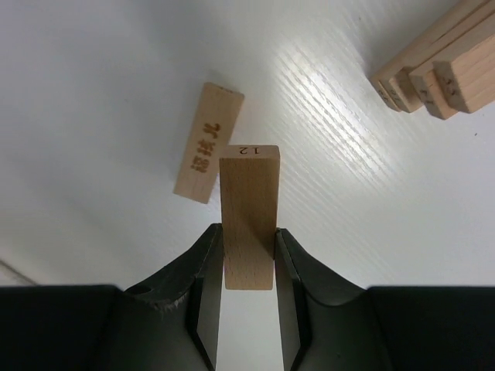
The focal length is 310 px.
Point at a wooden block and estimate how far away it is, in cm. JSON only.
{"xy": [250, 168], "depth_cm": 12.5}
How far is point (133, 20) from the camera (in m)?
0.173
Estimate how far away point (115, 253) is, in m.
0.241
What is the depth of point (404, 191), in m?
0.218
